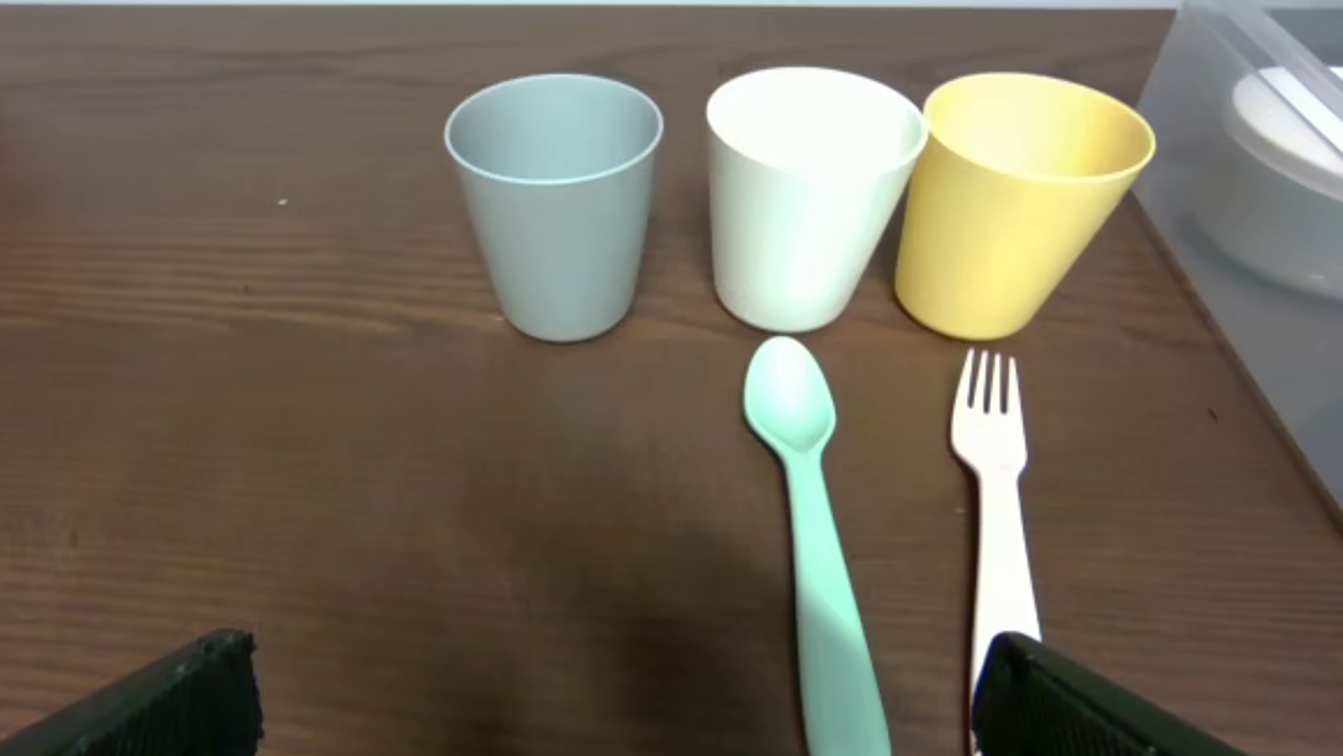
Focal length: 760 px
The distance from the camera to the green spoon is 28.1 centimetres.
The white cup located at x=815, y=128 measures 6.6 centimetres across.
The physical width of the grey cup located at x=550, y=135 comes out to 6.4 centimetres.
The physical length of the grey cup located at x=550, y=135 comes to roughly 10.2 centimetres.
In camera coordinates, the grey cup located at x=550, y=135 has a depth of 30.1 centimetres.
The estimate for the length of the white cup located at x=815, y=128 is 10.0 centimetres.
